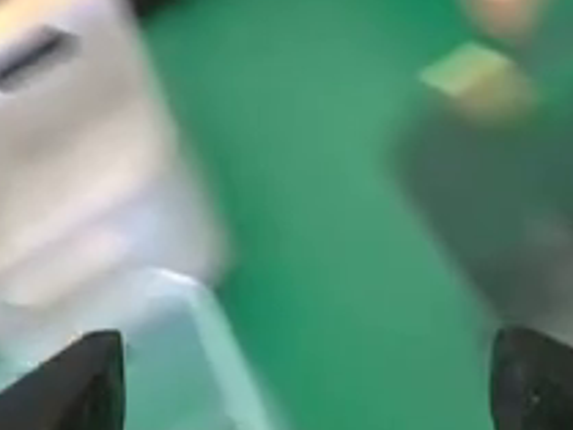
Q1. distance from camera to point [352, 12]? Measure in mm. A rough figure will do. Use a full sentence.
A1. As far as I can tell, point [352, 12] is 511 mm from the camera.

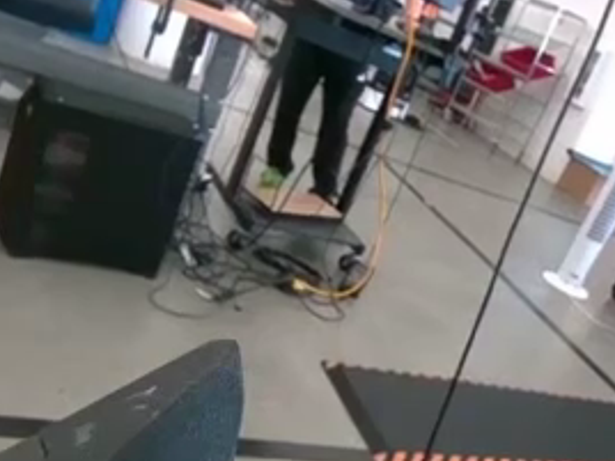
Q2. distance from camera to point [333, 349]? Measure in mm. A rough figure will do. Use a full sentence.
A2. As far as I can tell, point [333, 349] is 2401 mm from the camera.

